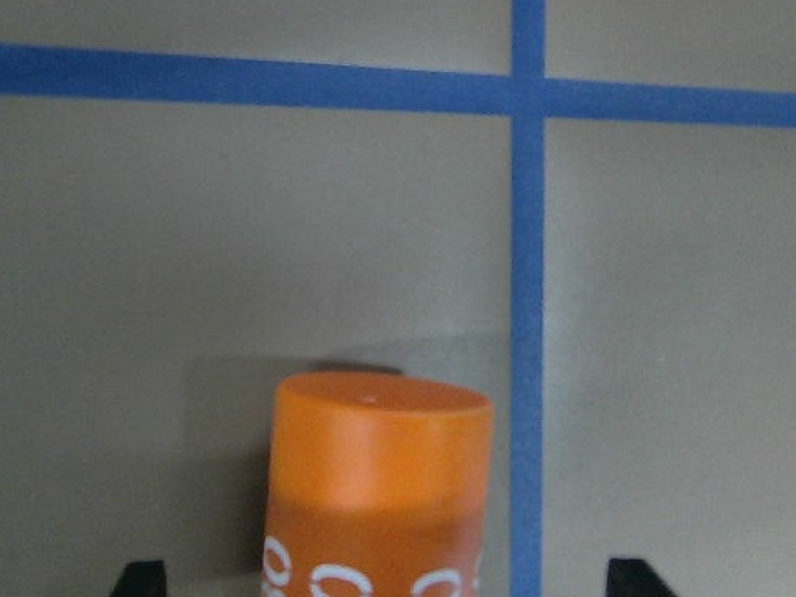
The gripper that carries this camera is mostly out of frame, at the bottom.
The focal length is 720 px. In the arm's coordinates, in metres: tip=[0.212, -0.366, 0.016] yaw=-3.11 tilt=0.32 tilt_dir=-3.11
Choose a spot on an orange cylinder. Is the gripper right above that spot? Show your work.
Orange cylinder: at (380, 497)
Where the gripper would land: (390, 570)
Error right in the picture ≈ -0.009 m
Error up in the picture ≈ 0.023 m
Picture right, in the arm's axes = (cos(yaw), sin(yaw)) = (cos(-3.11), sin(-3.11)) = (-1.000, -0.032)
Picture up, in the arm's axes = (-sin(yaw), cos(yaw)) = (0.032, -1.000)
Move = error right × picture right + error up × picture up = -0.009 × (-1.000, -0.032) + 0.023 × (0.032, -1.000) = (0.010, -0.023) m
Goal = tip + move = (0.212, -0.366) + (0.010, -0.023) = (0.222, -0.389) m
Length of the move = √(0.010² + (-0.023)²) = 0.025 m
Lined up (within 0.02 m)? 0.025 ≥ 0.02, so no
